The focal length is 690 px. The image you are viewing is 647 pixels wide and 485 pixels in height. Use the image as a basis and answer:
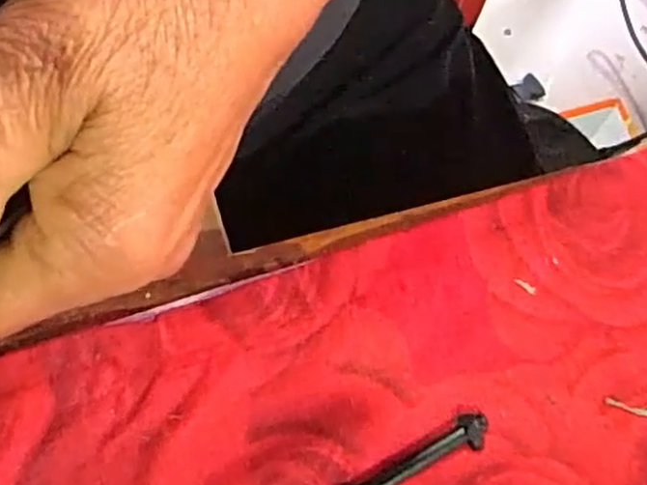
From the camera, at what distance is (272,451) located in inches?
8.93

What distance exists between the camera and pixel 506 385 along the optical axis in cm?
23.4

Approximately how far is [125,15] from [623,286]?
18.8 cm

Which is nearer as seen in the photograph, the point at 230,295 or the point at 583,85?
the point at 230,295

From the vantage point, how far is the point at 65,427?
22.2cm

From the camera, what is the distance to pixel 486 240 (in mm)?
243

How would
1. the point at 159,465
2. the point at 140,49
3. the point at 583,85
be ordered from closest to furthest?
the point at 140,49 → the point at 159,465 → the point at 583,85

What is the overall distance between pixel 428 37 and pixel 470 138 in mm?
57

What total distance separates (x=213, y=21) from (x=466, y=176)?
0.717ft

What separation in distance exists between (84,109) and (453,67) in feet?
0.814

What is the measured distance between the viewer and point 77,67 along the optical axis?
0.132 m

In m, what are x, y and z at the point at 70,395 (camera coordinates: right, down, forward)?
(-0.080, 0.047, 0.222)

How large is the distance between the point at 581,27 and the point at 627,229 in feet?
2.247

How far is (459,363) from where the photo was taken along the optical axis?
0.232m

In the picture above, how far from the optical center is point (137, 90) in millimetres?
136

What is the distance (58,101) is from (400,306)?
13.9 cm

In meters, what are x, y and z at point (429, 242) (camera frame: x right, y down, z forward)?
(0.037, -0.001, 0.243)

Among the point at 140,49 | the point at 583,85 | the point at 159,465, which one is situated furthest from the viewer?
the point at 583,85

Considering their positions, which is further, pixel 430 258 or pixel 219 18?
pixel 430 258

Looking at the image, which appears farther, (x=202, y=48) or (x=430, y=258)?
(x=430, y=258)

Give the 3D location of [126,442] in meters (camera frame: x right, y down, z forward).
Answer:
(-0.062, 0.061, 0.224)

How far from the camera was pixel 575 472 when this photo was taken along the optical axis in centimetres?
23.3

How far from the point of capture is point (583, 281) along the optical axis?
24.1cm
